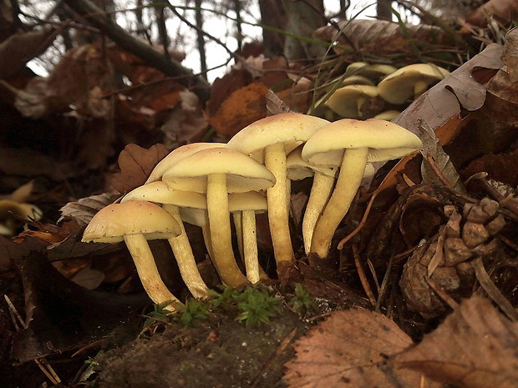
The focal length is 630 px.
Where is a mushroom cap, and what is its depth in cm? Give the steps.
Pixel: (358, 138)
Endpoints: (304, 145), (418, 138)
Size in pixels = √((418 - 304)² + (145 - 138)²) = 114 px
Physical size ≈ 4.3 cm
Depth = focal length × physical size / size in pixels = 630 × 4.3 / 114 = 23.8 cm
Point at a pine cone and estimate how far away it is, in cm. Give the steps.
Pixel: (451, 256)
Endpoints: (408, 308), (495, 202)
Size in pixels = √((495 - 408)² + (308 - 202)²) = 137 px
Physical size ≈ 4.9 cm
Depth = focal length × physical size / size in pixels = 630 × 4.9 / 137 = 22.5 cm
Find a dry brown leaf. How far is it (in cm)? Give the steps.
Pixel: (380, 36)
Endpoints: (313, 34), (450, 37)
Size in pixels = √((450 - 313)² + (37 - 34)²) = 137 px
Physical size ≈ 9.5 cm
Depth = focal length × physical size / size in pixels = 630 × 9.5 / 137 = 43.7 cm
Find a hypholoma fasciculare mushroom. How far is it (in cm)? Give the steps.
Pixel: (274, 158)
Endpoints: (276, 114), (281, 276)
Size in pixels = √((281 - 276)² + (276 - 114)²) = 162 px
Physical size ≈ 6.8 cm
Depth = focal length × physical size / size in pixels = 630 × 6.8 / 162 = 26.4 cm
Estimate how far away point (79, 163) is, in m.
0.567
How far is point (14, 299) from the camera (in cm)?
30.2
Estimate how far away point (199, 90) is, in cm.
57.8
